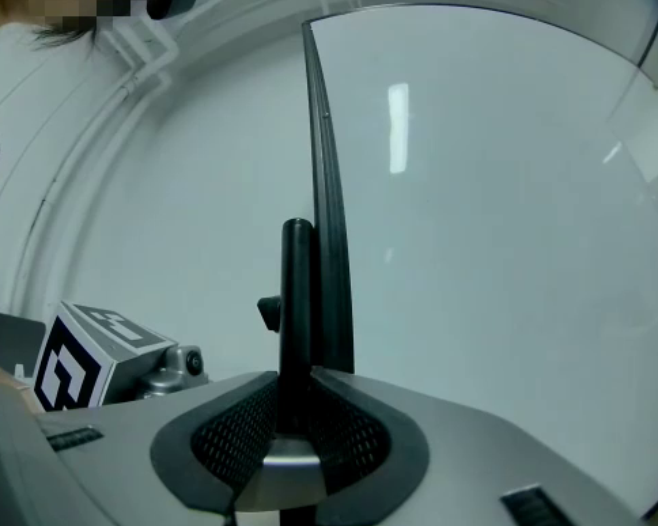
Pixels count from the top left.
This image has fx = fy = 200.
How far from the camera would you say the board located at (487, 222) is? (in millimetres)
522mm.

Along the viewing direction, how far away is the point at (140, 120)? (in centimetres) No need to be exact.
90cm.

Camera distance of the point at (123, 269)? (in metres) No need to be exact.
0.69m.

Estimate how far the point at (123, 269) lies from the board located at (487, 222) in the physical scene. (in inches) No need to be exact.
56in.

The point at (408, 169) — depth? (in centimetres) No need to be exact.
59cm.

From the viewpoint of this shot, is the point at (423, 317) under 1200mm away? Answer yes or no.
Yes.

